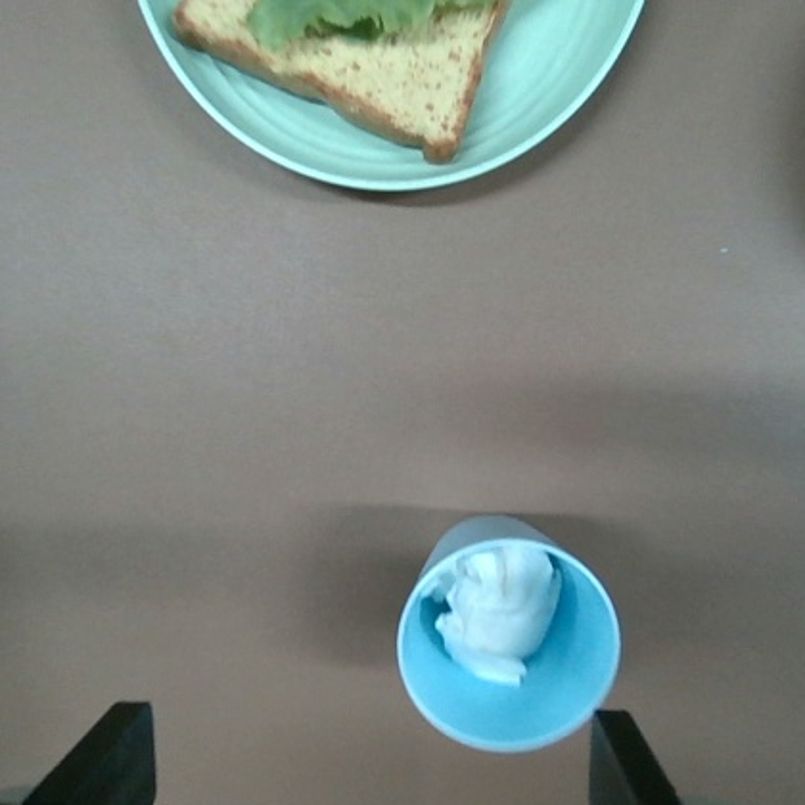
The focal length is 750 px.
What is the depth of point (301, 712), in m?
0.35
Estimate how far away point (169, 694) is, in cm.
34.9
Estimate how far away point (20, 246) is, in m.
0.32
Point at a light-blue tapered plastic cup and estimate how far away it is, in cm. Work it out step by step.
Location: (480, 713)
Opposite edges: (460, 742), (557, 546)
Apparent size = √((557 - 460)² + (742 - 546)²) = 219 px
True size ≈ 8.6 cm
Depth = focal length × true size / apparent size = 750 × 8.6 / 219 = 29.5 cm
